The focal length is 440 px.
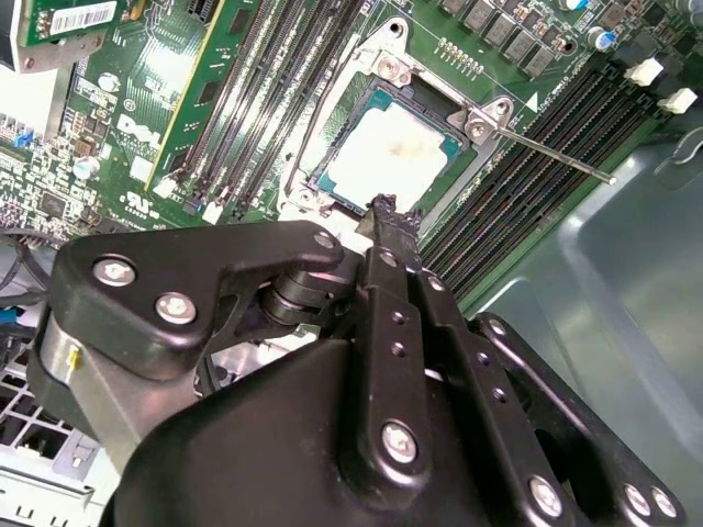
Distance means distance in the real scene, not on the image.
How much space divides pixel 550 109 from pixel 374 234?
10.4cm

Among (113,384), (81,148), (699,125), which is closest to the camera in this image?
(113,384)

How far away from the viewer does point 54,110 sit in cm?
18.8

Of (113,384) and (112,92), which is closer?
(113,384)

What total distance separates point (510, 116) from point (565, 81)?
25mm

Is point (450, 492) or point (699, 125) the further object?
point (699, 125)

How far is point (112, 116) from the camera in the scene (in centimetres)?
19.6

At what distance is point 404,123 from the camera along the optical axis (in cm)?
18.5

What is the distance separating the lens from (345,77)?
18.1 cm

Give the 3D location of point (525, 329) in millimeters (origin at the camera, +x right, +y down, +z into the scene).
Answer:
(83, 33, 206)

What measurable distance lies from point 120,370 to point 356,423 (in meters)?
0.038

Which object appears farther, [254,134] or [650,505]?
[254,134]

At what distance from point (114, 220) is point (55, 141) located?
45mm

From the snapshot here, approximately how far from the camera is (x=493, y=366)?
0.094 metres

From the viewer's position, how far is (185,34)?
6.89 inches

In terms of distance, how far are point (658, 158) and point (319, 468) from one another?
201 millimetres

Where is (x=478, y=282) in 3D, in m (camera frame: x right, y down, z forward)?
(0.070, 0.012, 0.238)

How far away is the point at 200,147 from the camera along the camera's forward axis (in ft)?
0.646

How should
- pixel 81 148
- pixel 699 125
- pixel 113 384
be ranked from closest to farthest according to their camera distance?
1. pixel 113 384
2. pixel 699 125
3. pixel 81 148

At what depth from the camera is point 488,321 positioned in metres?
0.121

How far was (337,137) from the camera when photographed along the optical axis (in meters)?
0.194

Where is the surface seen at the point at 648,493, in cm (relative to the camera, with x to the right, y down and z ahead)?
(5.6, 4.4, 8.1)
